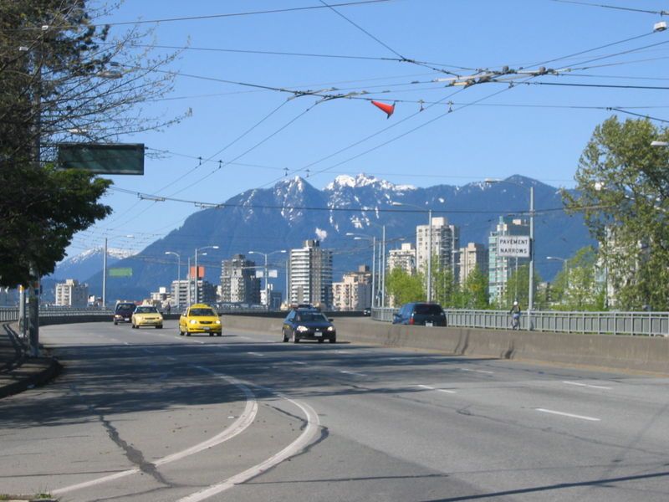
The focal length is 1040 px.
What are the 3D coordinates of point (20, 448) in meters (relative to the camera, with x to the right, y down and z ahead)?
(-4.13, 2.59, 13.67)

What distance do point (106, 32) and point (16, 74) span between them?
237 centimetres

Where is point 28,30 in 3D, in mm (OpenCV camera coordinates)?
(-5307, -3816, 17984)

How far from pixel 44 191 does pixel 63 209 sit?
20.7ft

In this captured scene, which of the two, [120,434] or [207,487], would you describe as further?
[120,434]

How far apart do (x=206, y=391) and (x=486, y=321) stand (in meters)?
57.7

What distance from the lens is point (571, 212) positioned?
65375 mm

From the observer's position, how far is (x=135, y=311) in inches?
3000

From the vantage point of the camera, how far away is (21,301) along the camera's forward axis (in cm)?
4391

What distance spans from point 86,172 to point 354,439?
18604 millimetres

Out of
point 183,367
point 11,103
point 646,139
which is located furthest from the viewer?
point 646,139

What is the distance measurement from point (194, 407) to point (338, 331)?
37.2 metres

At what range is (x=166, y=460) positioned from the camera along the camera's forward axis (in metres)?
12.2

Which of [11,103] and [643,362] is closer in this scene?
[11,103]

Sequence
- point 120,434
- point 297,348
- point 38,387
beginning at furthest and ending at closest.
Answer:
1. point 297,348
2. point 38,387
3. point 120,434

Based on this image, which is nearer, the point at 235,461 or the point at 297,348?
the point at 235,461

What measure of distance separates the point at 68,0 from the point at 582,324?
48238 millimetres

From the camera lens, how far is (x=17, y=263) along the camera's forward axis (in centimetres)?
2995

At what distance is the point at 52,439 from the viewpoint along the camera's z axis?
47.7 feet

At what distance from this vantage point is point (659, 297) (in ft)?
227

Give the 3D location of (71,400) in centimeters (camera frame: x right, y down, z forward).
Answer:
(-523, 297, 2067)

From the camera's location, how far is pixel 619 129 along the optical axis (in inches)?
2665

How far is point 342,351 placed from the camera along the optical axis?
40156mm
